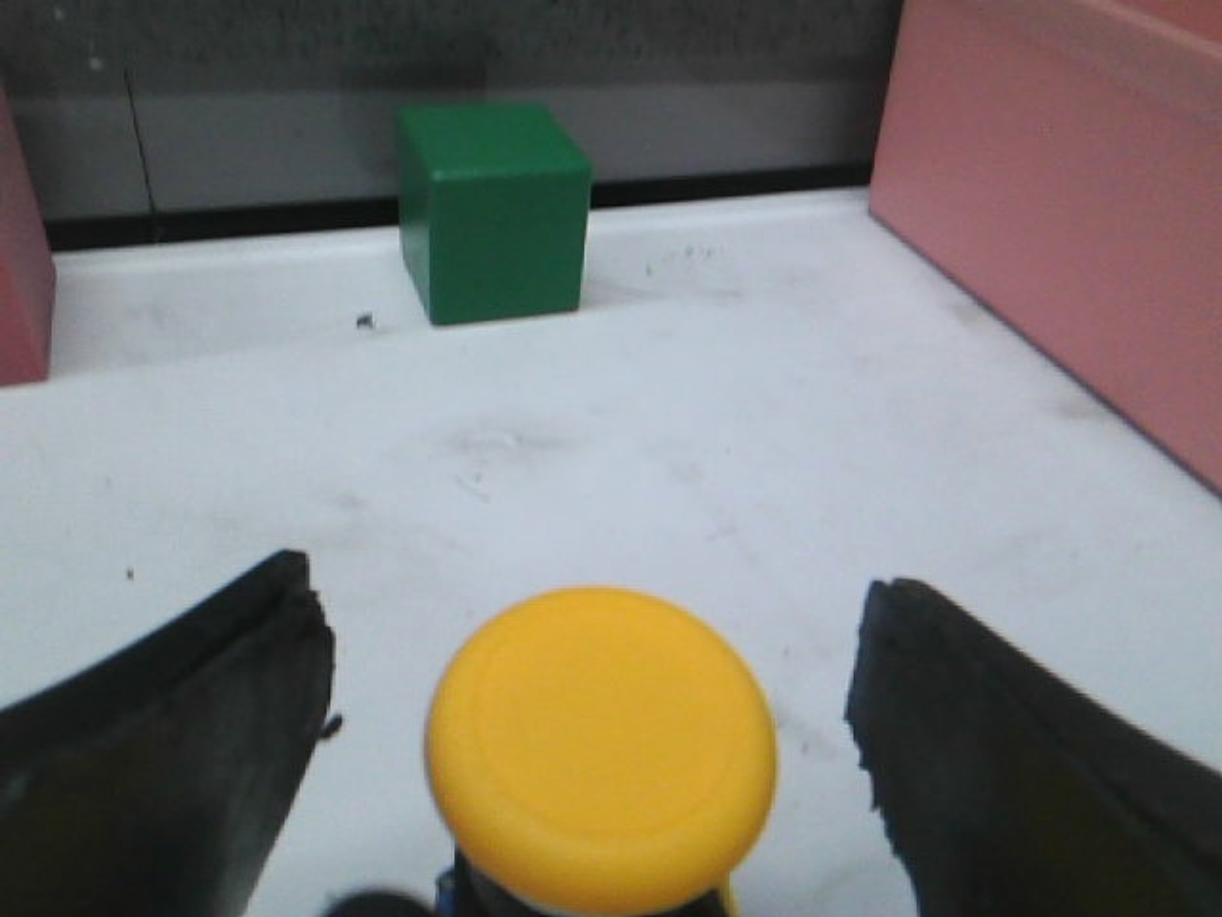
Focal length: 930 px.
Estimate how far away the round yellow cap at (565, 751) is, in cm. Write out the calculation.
Real size ≈ 3.6 cm
Endpoints: (426, 751), (774, 751)
Size in the image = 774 − 426 = 348 px
Distance = focal length × real size / size in the image = 930 × 3.6 / 348 = 9.6 cm
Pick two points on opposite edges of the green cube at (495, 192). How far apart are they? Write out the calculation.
Real size ≈ 6.8 cm
Endpoints: (492, 103), (500, 317)
Size in the image = √((500 − 492)² + (317 − 103)²) = 214 px
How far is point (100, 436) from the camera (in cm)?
23.5
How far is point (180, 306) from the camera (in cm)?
28.3
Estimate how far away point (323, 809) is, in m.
0.167
